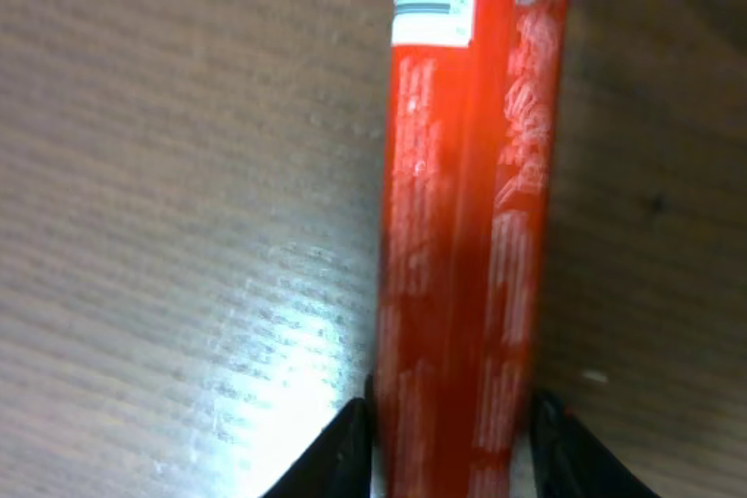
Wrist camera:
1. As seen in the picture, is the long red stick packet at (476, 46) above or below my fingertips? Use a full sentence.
The long red stick packet at (476, 46) appears above the fingertips in the picture.
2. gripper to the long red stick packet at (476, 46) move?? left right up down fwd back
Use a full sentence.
In the end effector's own frame, reaching the long red stick packet at (476, 46) takes a move of 0.6 cm right, 7.1 cm up and 1.5 cm forward.
